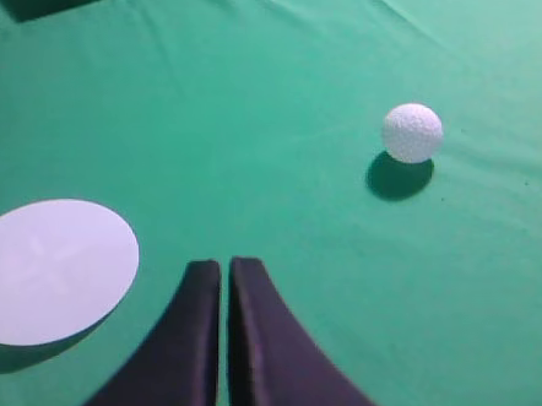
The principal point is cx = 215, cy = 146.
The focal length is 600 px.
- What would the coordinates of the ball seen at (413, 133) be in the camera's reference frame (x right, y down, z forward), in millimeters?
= (130, -9, 397)
